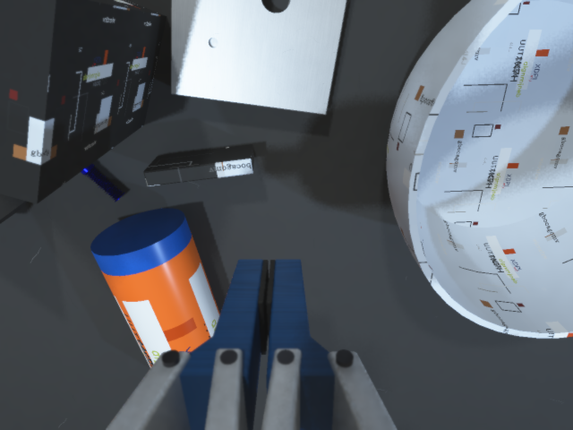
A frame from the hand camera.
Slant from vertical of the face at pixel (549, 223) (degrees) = 30 degrees
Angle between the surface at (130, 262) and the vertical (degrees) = 87 degrees
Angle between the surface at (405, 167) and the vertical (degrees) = 1 degree
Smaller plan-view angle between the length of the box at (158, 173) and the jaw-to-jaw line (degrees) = 5 degrees
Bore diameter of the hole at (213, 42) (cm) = 0.6 cm
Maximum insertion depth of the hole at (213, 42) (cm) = 0.3 cm
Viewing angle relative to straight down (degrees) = 26 degrees
